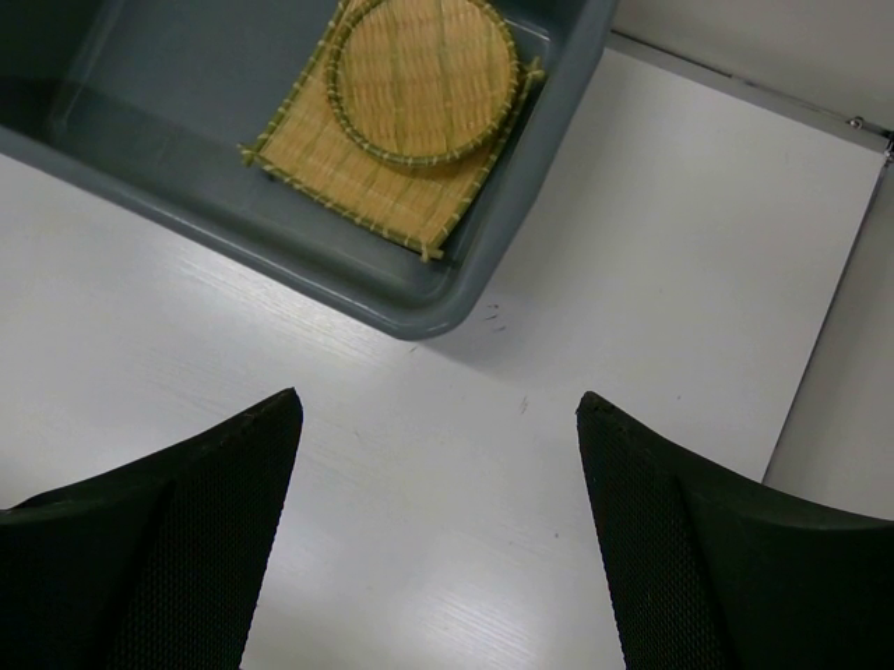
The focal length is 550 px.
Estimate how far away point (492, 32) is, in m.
0.500
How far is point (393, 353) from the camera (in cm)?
52.9
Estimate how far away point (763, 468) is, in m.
0.512
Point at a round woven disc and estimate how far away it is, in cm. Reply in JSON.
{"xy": [423, 70], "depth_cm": 51.3}
